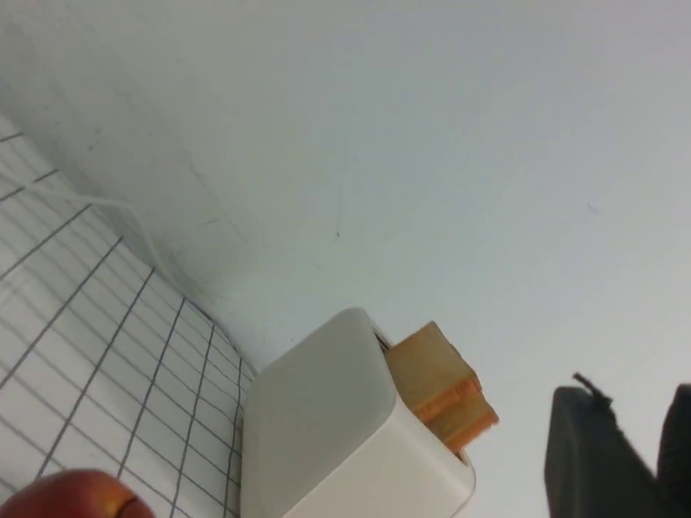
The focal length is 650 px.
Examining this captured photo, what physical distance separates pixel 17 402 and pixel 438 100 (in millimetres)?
544

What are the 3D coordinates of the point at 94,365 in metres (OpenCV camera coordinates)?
(-0.191, 0.082, 0.509)

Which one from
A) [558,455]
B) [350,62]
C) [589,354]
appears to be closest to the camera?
[558,455]

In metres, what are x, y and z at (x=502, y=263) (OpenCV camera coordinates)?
(0.201, 0.006, 0.823)

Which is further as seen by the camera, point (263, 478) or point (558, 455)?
point (263, 478)

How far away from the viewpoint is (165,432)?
52.7cm

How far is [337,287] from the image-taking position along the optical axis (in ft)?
2.669

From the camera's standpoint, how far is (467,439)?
1.726 ft

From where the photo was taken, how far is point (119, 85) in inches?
28.68

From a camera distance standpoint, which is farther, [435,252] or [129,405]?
[435,252]

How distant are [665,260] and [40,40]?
0.787 meters

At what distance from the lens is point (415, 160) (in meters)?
0.781

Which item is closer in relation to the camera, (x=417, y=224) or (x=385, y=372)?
(x=385, y=372)

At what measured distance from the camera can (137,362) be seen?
1.860 feet

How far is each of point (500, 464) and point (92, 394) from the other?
617mm

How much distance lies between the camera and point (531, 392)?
2.888 ft

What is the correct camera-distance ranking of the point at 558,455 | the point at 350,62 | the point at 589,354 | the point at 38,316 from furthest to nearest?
the point at 589,354
the point at 350,62
the point at 38,316
the point at 558,455

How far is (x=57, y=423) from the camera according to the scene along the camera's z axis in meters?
0.427

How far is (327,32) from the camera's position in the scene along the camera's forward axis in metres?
0.733

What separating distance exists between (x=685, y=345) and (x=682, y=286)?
8.9cm

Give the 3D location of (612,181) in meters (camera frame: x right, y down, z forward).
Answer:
(0.334, -0.097, 0.802)

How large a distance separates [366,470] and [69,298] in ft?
0.915

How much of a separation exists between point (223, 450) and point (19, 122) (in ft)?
1.389
